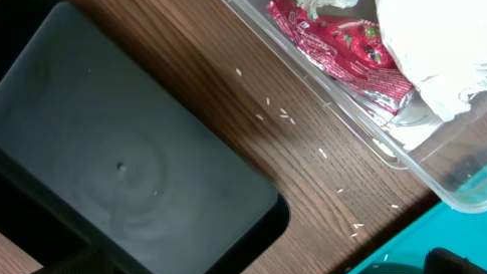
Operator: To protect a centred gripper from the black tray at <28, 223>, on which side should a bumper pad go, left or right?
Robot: Left.
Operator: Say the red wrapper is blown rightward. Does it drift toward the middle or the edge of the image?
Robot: The edge.
